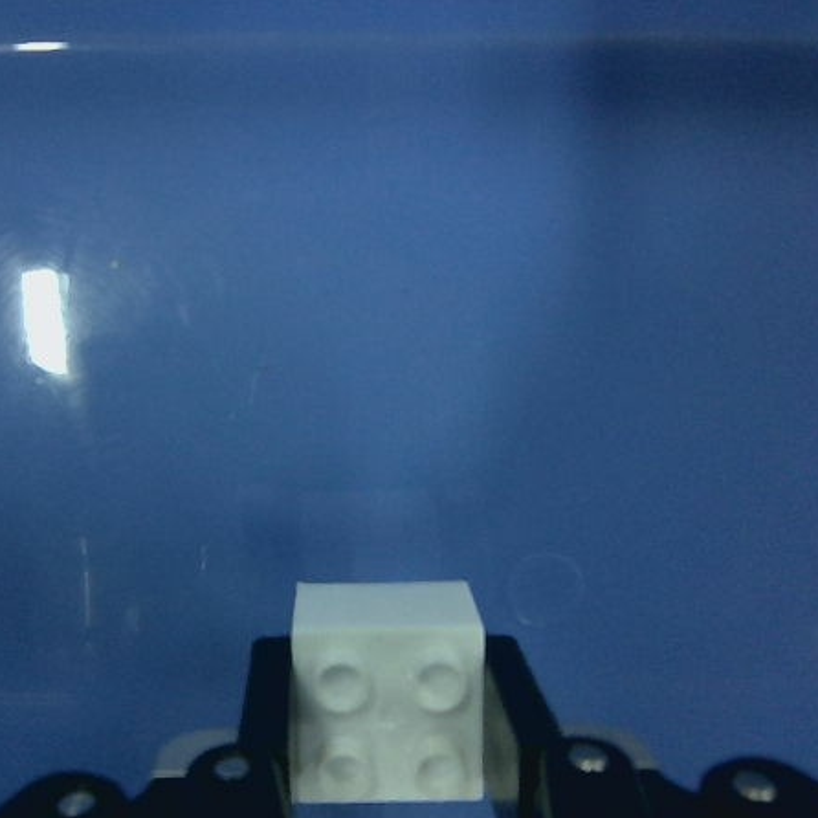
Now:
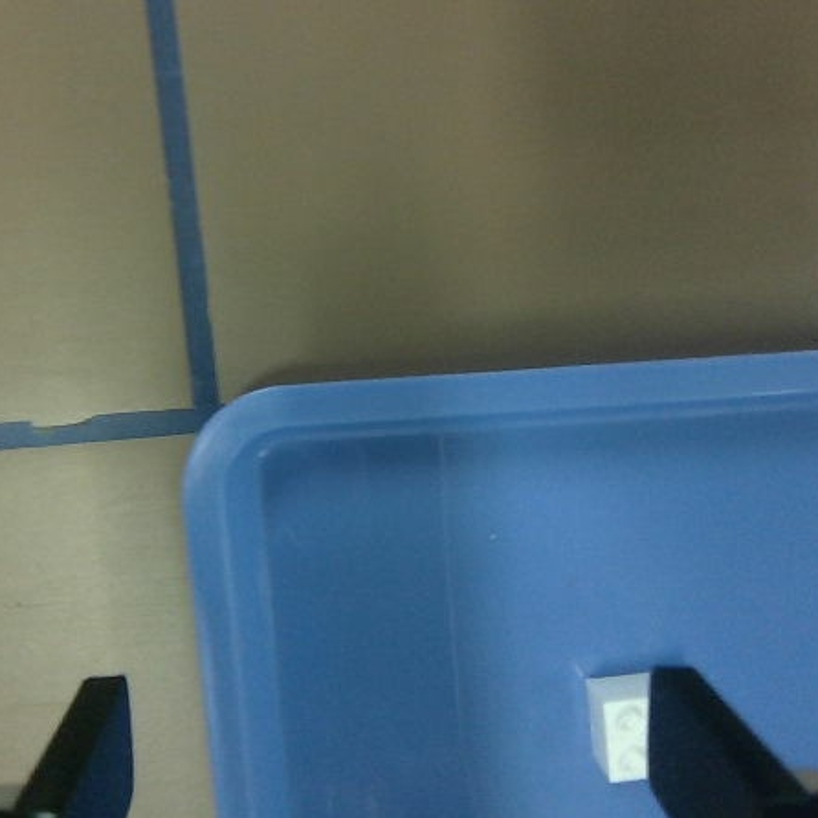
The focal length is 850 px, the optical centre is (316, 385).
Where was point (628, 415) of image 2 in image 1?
[391, 30]
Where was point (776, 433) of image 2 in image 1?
[687, 91]
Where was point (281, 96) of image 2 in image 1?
out of view
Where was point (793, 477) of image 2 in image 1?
[713, 184]
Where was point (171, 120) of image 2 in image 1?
out of view
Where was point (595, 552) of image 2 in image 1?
[321, 310]
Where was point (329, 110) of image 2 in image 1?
out of view
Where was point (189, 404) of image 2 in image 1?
out of view
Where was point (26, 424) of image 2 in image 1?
out of view
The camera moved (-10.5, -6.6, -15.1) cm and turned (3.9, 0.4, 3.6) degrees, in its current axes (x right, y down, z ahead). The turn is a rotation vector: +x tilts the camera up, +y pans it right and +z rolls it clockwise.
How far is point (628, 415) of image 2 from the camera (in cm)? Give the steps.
Same point in image 1: (391, 30)
Lens distortion: small
Corrected for the turn = (391, 30) rotated by (-3.9, -0.4, -3.6) degrees = (363, 93)
Parallax in y = 93 − 415 = -322 px
Pixels from centre = 93 − 385 = -292 px
Depth = (focal length × move down − pixels from centre × move ahead) ÷ parallax = (850 × (-6.6) − (-292) × (-15.1)) ÷ (-322) = (-5610 − 4409.2) ÷ (-322) = -10019.2 ÷ (-322) = 31.1 cm
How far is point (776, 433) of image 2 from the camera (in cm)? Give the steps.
Same point in image 1: (687, 91)
Lens distortion: small
Corrected for the turn = (687, 91) rotated by (-3.9, -0.4, -3.6) degrees = (655, 133)
Parallax in y = 133 − 433 = -300 px
Pixels from centre = 133 − 385 = -252 px
Depth = (focal length × move down − pixels from centre × move ahead) ÷ parallax = (850 × (-6.6) − (-252) × (-15.1)) ÷ (-300) = (-5610 − 3805.2) ÷ (-300) = -9415.2 ÷ (-300) = 31.4 cm
